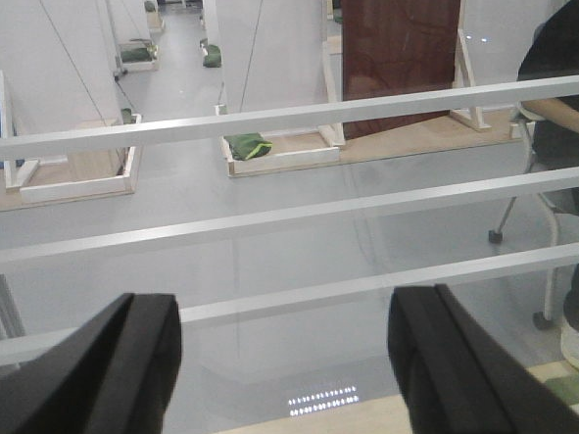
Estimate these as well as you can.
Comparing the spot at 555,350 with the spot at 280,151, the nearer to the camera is the spot at 280,151.
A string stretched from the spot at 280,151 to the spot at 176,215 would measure 8.1 cm.
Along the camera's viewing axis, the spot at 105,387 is 8.5 cm out.
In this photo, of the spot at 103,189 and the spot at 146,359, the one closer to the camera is the spot at 146,359.
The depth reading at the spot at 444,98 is 31.6 cm.
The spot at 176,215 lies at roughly 32.1 cm from the camera.
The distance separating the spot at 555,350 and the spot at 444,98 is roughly 27.0 cm.
